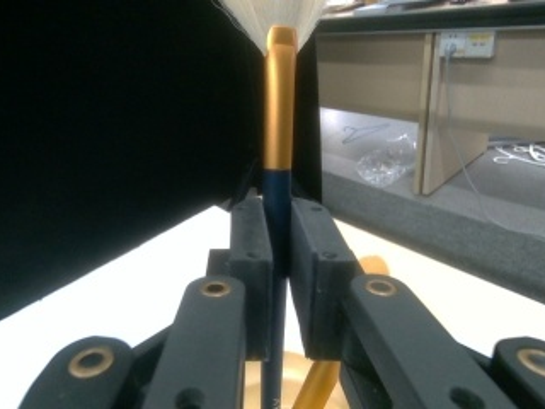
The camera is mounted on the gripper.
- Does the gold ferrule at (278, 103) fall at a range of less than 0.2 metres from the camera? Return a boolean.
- True
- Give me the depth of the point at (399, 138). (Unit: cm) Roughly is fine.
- 220 centimetres
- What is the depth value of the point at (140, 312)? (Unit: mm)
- 361 millimetres
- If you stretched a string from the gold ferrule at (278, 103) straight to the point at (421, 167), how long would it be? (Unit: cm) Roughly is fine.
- 168 centimetres
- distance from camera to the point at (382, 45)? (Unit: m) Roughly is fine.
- 1.50 metres
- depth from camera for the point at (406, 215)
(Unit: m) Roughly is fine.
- 1.69 metres
